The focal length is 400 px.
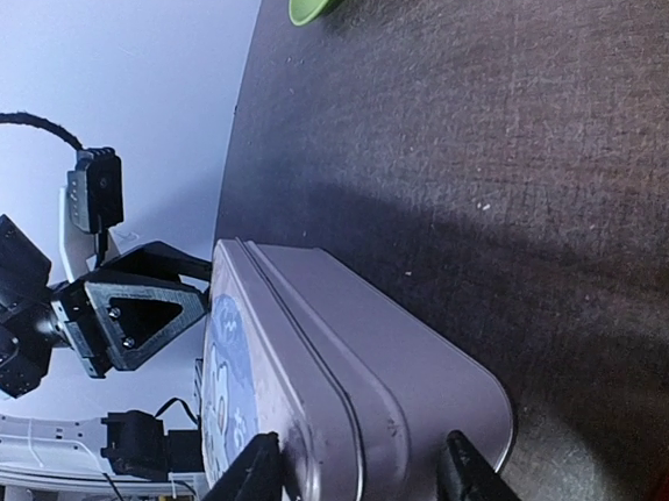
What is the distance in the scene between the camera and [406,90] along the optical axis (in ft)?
0.59

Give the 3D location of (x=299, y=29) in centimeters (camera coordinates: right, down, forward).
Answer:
(-3.7, -21.9, 34.9)

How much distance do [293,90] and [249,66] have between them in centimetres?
26.2

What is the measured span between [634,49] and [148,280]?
0.25 m

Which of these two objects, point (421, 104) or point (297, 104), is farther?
point (297, 104)

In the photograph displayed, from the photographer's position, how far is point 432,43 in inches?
6.41

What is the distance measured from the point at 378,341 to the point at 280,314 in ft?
0.12

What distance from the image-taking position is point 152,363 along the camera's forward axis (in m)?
0.62

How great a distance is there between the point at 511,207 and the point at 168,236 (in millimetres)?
591

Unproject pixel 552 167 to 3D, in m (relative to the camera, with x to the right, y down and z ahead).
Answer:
(0.066, -0.025, 0.106)

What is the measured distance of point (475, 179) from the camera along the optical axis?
136 mm

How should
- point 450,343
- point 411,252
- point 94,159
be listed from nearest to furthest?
point 450,343
point 411,252
point 94,159

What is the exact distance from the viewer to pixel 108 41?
20.44 inches

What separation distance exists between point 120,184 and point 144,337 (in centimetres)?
10.6

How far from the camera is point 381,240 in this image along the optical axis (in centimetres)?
18.8

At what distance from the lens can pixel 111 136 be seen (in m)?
0.55

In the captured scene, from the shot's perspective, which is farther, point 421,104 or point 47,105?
point 47,105

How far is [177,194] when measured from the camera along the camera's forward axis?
0.61 metres

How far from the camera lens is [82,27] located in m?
0.49

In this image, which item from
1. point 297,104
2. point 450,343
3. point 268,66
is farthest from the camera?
point 268,66

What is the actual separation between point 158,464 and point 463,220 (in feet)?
1.59

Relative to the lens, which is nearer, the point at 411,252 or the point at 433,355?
the point at 433,355

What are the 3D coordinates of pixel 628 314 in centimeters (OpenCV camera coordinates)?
(7.5, 1.7, 8.0)
